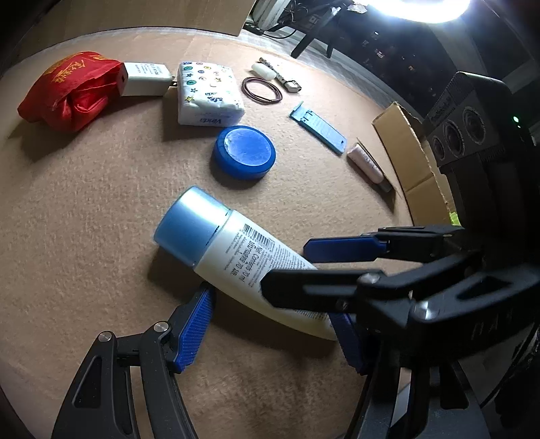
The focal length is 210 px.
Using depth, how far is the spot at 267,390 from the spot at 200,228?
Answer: 11.7 centimeters
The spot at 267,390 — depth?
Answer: 11.3 centimeters
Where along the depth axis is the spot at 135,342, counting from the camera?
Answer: 6.5 centimeters
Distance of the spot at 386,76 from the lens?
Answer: 46.3 centimeters
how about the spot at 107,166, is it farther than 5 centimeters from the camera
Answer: yes
